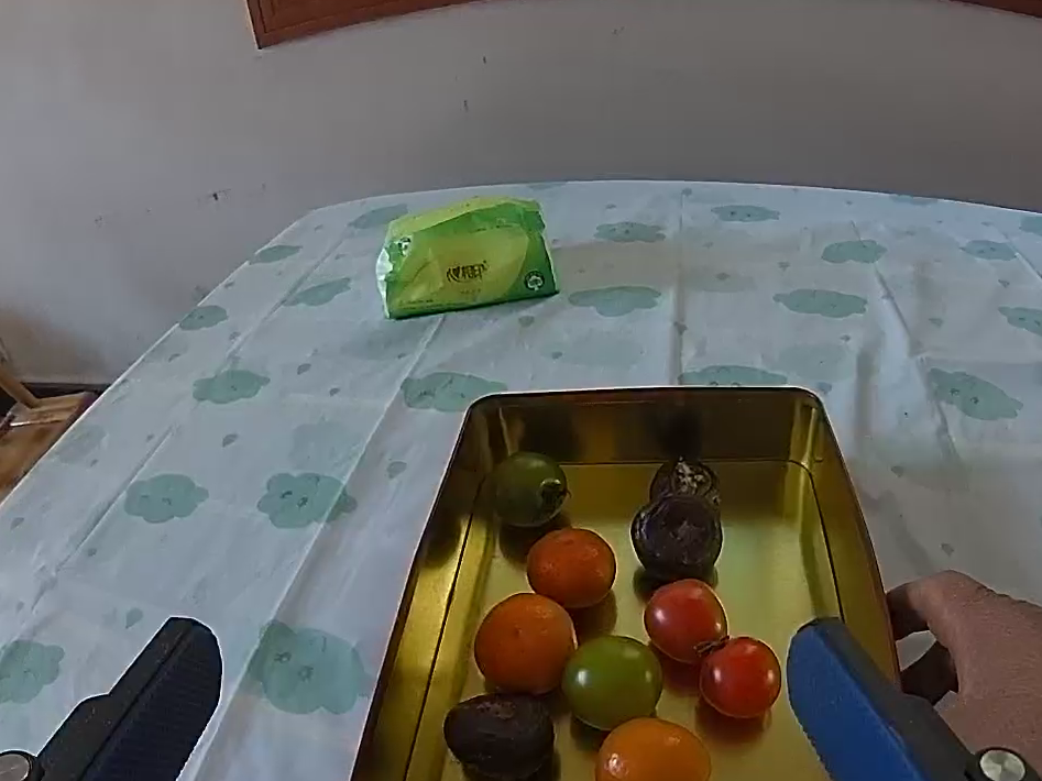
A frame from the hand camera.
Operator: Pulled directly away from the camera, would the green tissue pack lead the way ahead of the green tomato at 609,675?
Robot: yes
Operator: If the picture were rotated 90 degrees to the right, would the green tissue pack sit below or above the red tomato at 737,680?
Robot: above
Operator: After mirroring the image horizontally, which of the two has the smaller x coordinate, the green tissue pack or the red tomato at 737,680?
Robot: the red tomato
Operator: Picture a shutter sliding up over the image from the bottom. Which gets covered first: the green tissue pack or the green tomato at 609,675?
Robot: the green tomato
